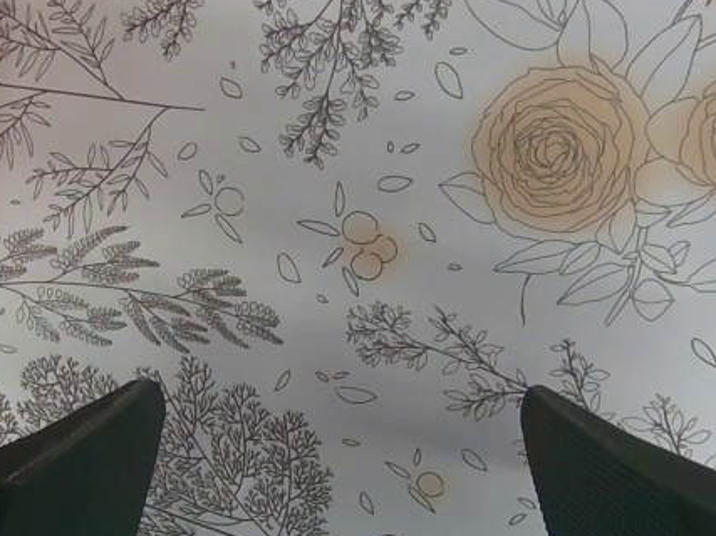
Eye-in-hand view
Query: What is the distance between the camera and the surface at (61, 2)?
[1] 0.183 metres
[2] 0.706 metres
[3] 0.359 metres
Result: [1] 0.183 metres
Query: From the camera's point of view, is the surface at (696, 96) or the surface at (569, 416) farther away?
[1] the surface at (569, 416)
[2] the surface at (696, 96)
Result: [2] the surface at (696, 96)
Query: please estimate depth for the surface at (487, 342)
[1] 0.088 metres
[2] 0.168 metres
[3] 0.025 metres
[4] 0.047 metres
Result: [2] 0.168 metres
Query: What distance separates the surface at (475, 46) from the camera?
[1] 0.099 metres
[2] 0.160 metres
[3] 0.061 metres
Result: [2] 0.160 metres
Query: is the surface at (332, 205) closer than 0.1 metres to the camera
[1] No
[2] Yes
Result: [1] No
